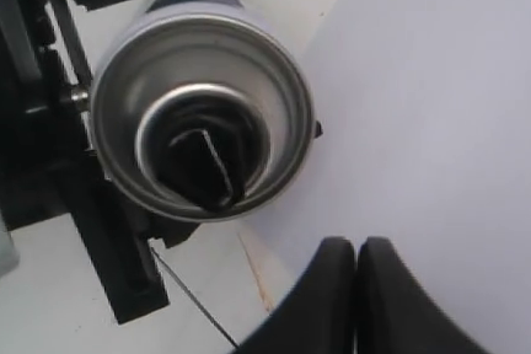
Give the horizontal offset in the image from the fingertips to the paper at pixel 524,69. Answer in millimetres.
Looks like 75 millimetres to the right.
How much should the hand move up or down, in its own frame, to line up with the paper at pixel 524,69? Answer in millimetres.
That's 14 millimetres up, gripper frame.
How far does the hand need to go straight ahead to be even with the paper at pixel 524,69? Answer in millimetres.
151 millimetres from the fingertips.
